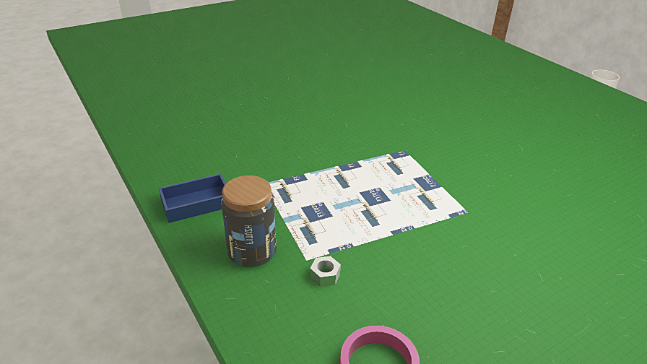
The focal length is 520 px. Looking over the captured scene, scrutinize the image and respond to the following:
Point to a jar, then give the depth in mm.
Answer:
[249,220], 707 mm

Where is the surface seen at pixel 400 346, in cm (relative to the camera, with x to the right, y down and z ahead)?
(9.6, 20.6, 64.5)

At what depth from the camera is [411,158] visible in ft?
3.31

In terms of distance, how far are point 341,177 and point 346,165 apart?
0.131 feet

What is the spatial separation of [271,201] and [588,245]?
20.03 inches

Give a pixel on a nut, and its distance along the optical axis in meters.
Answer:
(324, 276), 0.728 meters

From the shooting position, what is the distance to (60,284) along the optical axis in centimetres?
167.3

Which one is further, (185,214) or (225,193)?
(185,214)

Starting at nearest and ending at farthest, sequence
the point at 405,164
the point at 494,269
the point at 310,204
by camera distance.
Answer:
the point at 494,269 → the point at 310,204 → the point at 405,164

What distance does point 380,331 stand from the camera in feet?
2.13

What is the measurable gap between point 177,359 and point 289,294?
0.89 m

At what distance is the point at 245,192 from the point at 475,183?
0.45 metres

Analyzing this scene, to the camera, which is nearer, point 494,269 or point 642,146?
point 494,269

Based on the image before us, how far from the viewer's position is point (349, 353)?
63.3 cm

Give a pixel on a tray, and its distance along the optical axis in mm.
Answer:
(192, 197), 894 mm

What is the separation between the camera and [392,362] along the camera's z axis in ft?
2.10

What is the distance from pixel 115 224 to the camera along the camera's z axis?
1912 mm

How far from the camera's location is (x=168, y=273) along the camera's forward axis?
5.651ft

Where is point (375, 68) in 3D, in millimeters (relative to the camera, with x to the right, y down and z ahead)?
(135, -295, 1346)

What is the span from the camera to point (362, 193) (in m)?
0.92
